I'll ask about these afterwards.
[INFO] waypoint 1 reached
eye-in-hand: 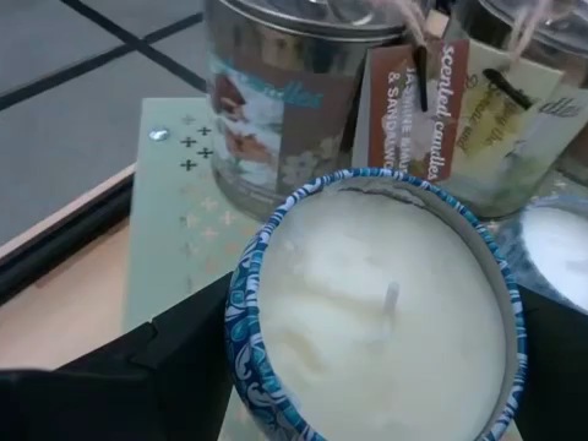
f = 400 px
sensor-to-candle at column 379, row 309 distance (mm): 88
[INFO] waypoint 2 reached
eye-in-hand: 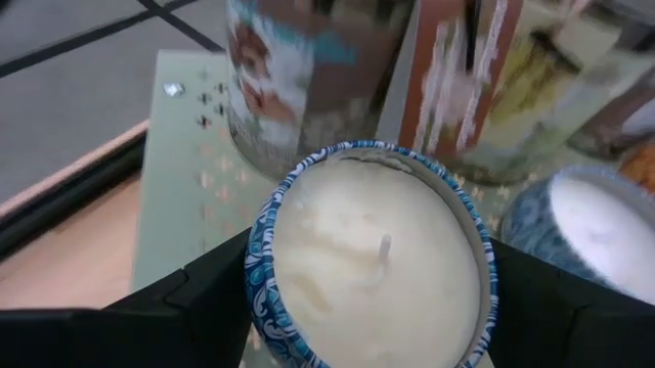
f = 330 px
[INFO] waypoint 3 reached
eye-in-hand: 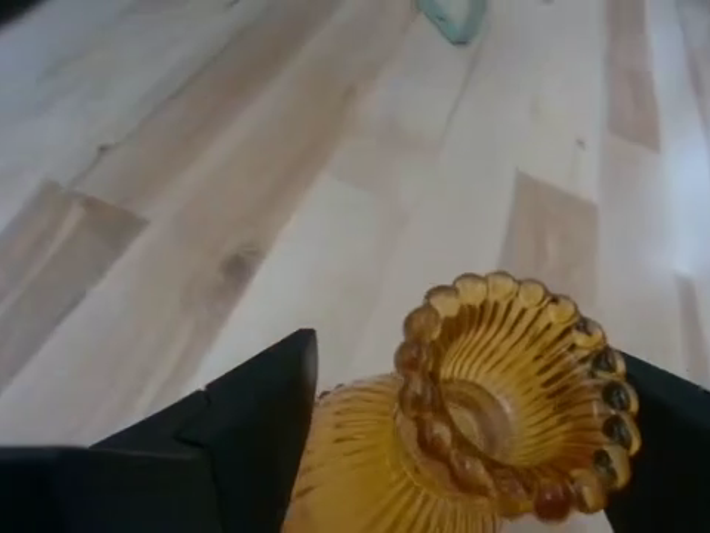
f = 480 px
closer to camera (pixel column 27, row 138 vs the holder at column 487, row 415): holder at column 487, row 415
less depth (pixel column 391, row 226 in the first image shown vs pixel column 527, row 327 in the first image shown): pixel column 527, row 327 in the first image shown
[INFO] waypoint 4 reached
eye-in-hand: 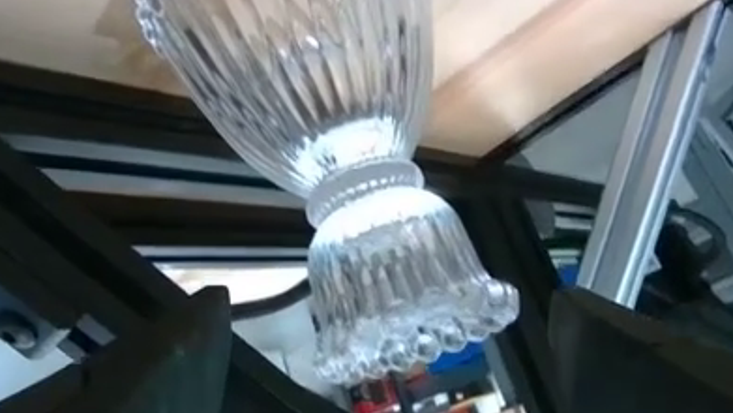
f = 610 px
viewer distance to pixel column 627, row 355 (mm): 84
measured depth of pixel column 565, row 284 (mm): 257
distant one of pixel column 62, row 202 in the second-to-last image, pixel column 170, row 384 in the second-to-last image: pixel column 62, row 202 in the second-to-last image
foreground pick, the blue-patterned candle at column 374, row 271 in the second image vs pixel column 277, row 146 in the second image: blue-patterned candle at column 374, row 271 in the second image
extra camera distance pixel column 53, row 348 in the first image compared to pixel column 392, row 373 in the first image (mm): 213
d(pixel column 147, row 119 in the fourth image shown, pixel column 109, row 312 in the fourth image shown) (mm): 62
